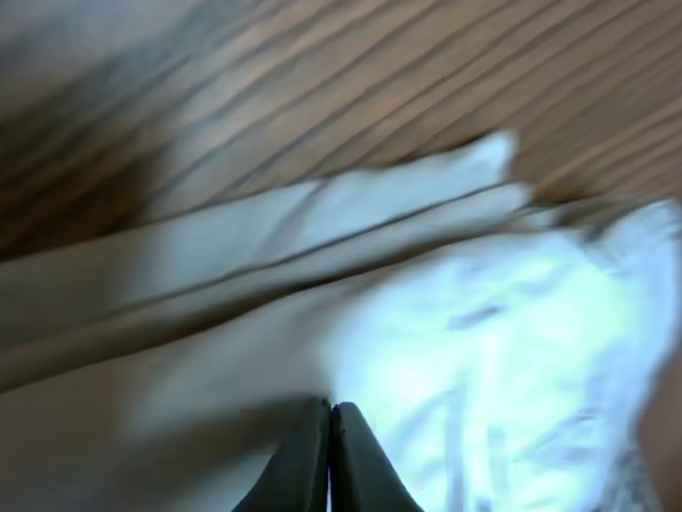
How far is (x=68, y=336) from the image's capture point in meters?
0.117

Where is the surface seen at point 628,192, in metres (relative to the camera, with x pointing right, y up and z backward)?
(0.135, 0.030, -0.218)

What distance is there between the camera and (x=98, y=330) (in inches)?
4.70

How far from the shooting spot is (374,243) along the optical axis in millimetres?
151

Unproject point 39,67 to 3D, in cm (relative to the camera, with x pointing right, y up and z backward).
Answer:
(-6.7, 4.2, -10.1)

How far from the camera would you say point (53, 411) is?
0.110 metres

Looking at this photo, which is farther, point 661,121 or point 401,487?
point 661,121

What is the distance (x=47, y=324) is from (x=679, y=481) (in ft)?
1.433

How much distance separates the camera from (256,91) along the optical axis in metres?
0.125

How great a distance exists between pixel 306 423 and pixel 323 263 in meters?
0.072

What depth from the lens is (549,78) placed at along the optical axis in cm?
17.4

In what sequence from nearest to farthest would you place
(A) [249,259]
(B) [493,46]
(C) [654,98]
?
(A) [249,259], (B) [493,46], (C) [654,98]

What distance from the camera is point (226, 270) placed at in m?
0.133

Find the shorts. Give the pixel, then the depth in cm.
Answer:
(161,327), 12.6 cm

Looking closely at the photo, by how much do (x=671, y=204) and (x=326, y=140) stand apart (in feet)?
0.661

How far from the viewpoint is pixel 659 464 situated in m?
0.325

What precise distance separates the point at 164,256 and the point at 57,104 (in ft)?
0.143

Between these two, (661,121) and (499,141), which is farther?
(661,121)
